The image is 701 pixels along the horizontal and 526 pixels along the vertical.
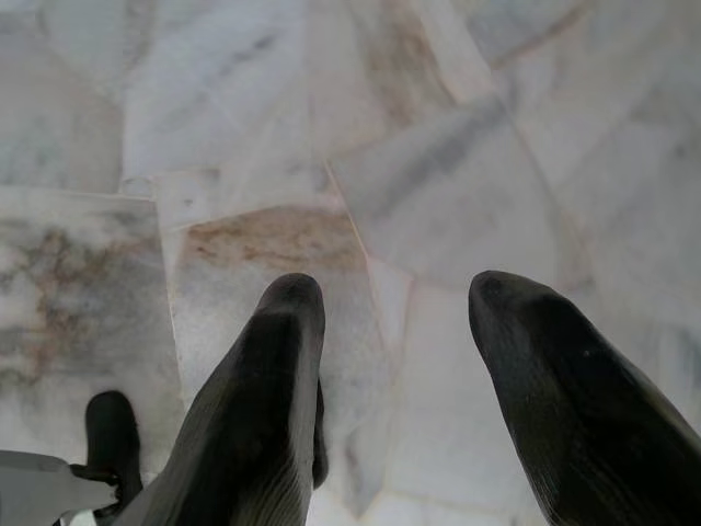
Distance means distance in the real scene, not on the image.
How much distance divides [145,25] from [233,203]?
0.379 meters

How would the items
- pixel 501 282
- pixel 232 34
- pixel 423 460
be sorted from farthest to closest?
1. pixel 232 34
2. pixel 423 460
3. pixel 501 282

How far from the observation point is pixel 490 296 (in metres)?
0.089

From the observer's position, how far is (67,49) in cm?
78.1

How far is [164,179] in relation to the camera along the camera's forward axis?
0.722 meters

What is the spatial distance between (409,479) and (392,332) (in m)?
0.214

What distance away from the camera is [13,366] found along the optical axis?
0.679 metres

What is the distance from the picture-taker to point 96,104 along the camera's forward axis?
75.1 centimetres

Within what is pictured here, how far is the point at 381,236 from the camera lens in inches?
27.92

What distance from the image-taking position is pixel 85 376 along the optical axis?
67.4 cm

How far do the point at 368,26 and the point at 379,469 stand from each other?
728 mm

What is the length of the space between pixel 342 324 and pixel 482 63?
514mm

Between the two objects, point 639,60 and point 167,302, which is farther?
point 639,60

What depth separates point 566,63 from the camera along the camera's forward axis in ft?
2.646

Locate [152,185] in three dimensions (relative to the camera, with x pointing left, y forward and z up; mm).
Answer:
(325, 720, 120)

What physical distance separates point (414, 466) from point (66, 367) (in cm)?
54.9

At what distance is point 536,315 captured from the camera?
0.073 m

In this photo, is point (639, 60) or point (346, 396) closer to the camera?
point (346, 396)

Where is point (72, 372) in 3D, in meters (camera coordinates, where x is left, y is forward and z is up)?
(0.427, 0.675, -0.173)

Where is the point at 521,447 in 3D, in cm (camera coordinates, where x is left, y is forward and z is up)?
(-3.0, 7.8, -3.3)

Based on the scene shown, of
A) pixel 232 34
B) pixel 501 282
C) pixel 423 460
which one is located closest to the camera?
pixel 501 282

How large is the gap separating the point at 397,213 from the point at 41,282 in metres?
0.576

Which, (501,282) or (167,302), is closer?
(501,282)
